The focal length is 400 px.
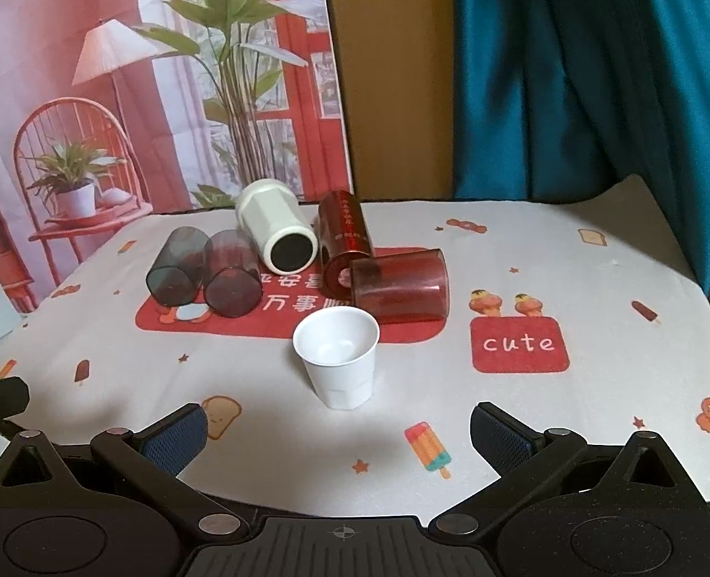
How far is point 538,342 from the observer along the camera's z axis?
35.2 centimetres

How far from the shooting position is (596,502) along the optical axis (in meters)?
0.05

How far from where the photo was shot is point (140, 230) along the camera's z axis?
2.241 ft

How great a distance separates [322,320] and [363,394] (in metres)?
0.07

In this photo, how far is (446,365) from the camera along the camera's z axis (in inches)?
13.61

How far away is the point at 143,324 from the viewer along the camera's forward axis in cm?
44.1

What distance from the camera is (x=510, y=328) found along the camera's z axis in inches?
14.66

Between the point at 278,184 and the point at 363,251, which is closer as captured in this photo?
the point at 363,251

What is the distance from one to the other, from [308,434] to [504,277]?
0.922 ft

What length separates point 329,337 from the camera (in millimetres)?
325

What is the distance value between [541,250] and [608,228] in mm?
146

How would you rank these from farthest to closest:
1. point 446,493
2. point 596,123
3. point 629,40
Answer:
point 596,123 → point 629,40 → point 446,493

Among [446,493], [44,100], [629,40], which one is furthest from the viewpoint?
[44,100]

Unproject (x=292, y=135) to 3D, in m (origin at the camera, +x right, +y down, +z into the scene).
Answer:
(-0.129, -0.321, 0.799)

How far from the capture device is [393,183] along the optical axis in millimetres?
767

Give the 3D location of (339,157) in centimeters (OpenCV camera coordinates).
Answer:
(-3.2, -28.0, 83.4)

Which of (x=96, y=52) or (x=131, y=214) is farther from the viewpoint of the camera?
(x=131, y=214)

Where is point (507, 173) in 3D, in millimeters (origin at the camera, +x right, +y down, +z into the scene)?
(240, -182, 585)

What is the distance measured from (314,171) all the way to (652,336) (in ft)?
2.34

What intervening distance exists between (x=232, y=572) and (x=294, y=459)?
26.0 cm

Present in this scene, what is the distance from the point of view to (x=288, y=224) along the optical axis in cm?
45.8

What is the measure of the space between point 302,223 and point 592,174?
17.65 inches

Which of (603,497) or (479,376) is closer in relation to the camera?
(603,497)
